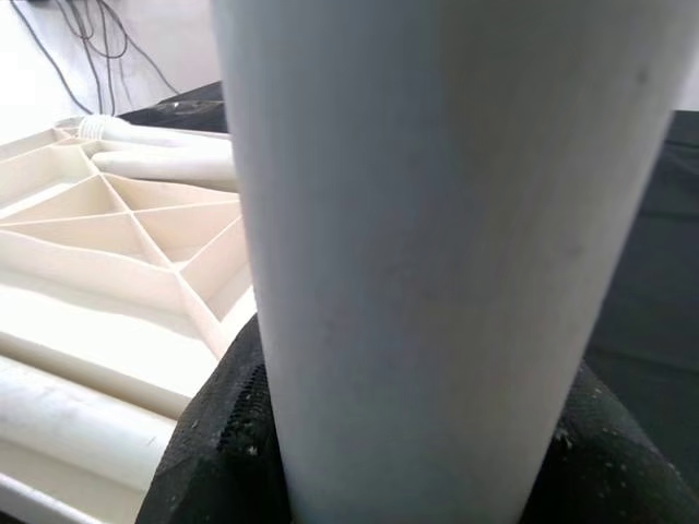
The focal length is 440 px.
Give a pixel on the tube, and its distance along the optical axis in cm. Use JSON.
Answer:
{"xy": [437, 241], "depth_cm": 4.5}

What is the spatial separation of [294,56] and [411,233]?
0.067ft

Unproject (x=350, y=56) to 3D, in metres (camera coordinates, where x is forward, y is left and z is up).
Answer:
(0.040, 0.000, 0.018)

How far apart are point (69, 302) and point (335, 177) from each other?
231 mm

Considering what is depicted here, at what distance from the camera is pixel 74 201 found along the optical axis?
296 millimetres

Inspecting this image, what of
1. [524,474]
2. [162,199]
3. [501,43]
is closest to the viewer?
[501,43]

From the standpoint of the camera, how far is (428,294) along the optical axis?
48mm

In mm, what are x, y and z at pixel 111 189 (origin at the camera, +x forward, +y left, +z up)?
(314, 170, 48)

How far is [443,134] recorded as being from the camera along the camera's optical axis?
0.04 meters

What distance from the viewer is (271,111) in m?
0.04

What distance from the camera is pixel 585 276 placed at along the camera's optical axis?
0.161 feet

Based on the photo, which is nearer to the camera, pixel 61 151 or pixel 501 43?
pixel 501 43

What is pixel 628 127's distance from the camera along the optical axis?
0.04 meters

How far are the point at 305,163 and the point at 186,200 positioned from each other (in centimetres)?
27.8

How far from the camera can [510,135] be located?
0.04 meters

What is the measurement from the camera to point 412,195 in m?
0.04

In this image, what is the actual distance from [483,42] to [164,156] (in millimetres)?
338

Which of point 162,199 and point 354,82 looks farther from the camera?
point 162,199
